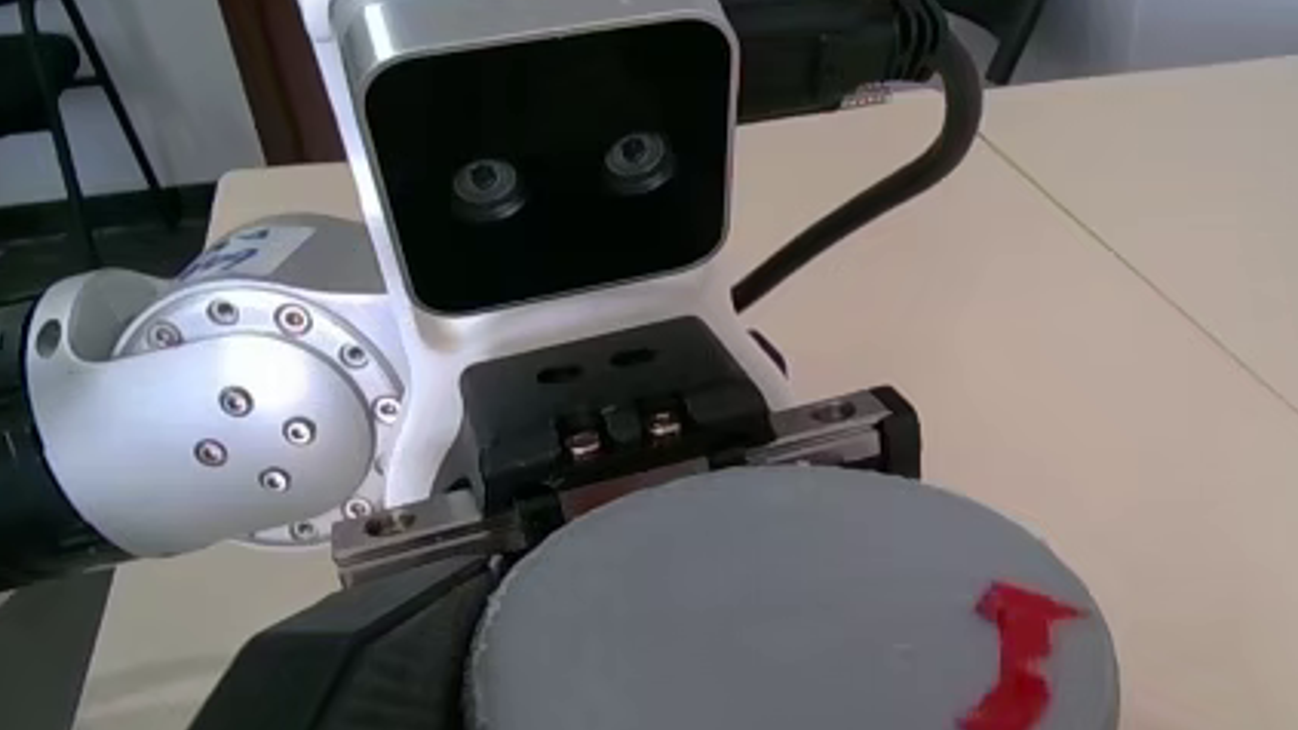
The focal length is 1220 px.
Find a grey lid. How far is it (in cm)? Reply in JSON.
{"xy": [784, 716], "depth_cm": 8.1}
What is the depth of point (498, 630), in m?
0.090
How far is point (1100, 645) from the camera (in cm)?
8.6
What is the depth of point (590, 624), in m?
0.089
